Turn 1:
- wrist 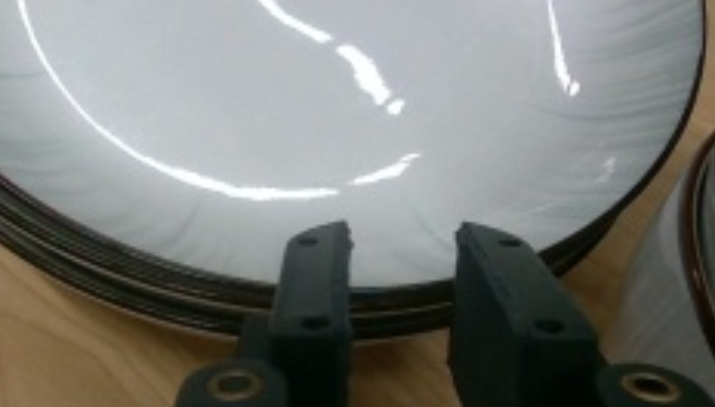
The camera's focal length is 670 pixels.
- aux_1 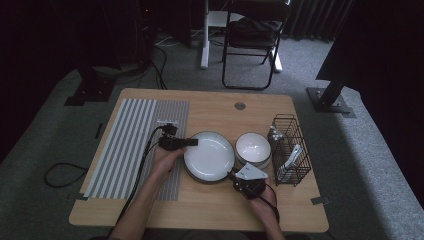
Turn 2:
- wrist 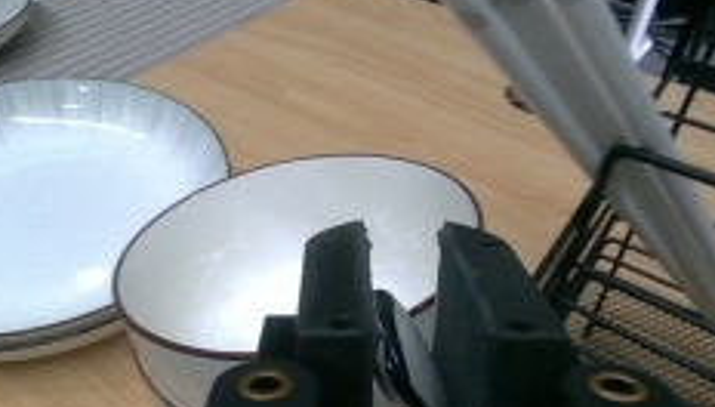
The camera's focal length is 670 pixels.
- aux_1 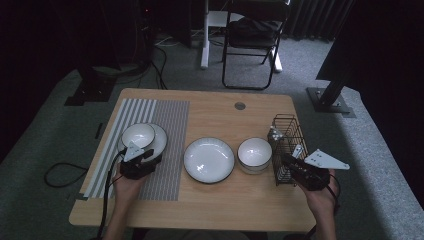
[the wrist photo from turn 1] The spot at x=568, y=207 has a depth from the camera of 133 mm.
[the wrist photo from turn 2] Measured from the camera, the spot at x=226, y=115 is 427 mm away.
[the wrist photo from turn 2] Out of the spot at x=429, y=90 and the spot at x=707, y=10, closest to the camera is the spot at x=429, y=90.
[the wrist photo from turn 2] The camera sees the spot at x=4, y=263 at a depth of 302 mm.
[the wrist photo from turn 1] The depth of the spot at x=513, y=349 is 73 mm.
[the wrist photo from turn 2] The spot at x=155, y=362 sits 181 mm from the camera.
